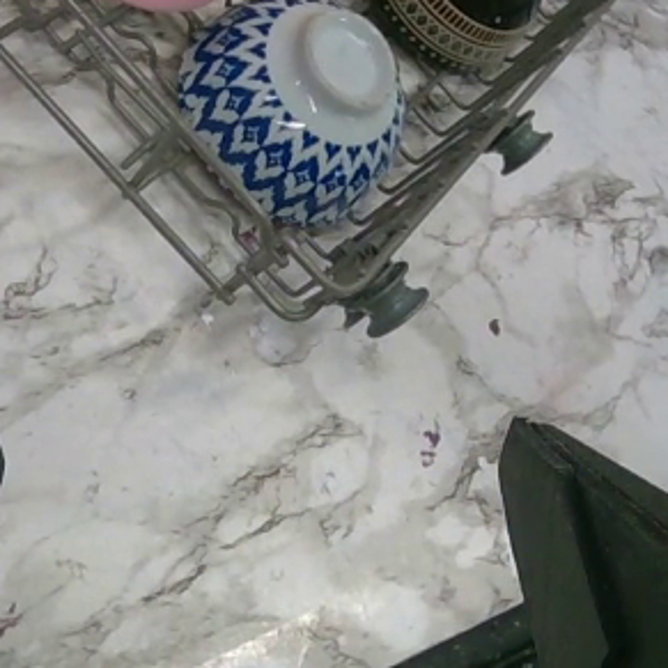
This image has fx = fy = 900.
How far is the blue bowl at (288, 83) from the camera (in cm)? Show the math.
True span ≈ 10.1 cm
Edge pixels: (220, 19), (379, 178)
Span in the image = sqrt((379 - 220)^2 + (178 - 19)^2) = 225 px
Distance from the camera = focal length * true span / span in the image = 900 * 10.1 / 225 = 40.4 cm
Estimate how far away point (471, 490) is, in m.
0.46
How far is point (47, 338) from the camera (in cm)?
37.2
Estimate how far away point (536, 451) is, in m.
0.14
